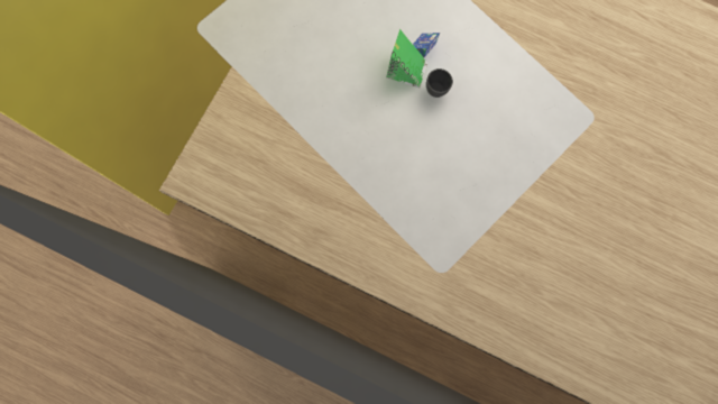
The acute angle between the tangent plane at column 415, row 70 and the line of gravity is 37 degrees.
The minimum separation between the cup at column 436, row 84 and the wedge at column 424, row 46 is 0.043 m.
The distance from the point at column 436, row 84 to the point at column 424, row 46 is 0.075 m.
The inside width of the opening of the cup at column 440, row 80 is 0.044 m.
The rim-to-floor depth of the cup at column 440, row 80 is 0.039 m.
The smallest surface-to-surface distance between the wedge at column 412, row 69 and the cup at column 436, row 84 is 0.014 m.
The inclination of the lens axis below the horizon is 78 degrees.
